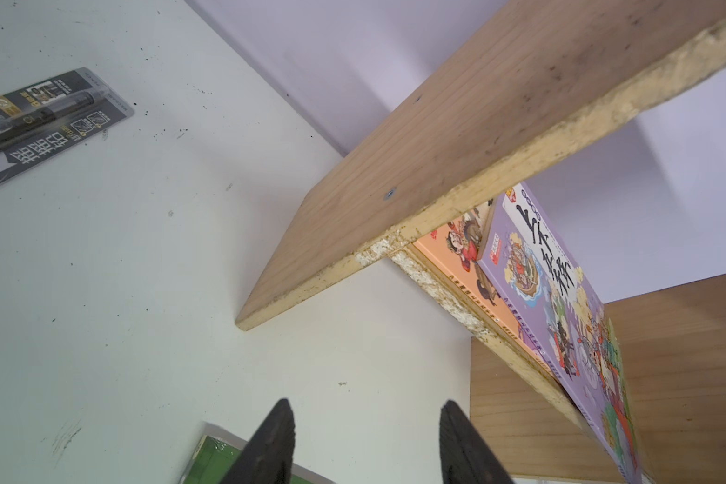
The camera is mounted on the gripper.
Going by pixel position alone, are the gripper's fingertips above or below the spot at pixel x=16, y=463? above
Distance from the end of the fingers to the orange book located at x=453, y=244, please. 12.5 centimeters
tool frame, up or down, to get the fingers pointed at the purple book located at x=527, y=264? down
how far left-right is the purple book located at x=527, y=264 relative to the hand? 13.4 centimeters right
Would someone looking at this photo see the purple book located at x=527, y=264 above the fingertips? yep
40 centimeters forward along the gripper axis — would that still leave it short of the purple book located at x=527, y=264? nope
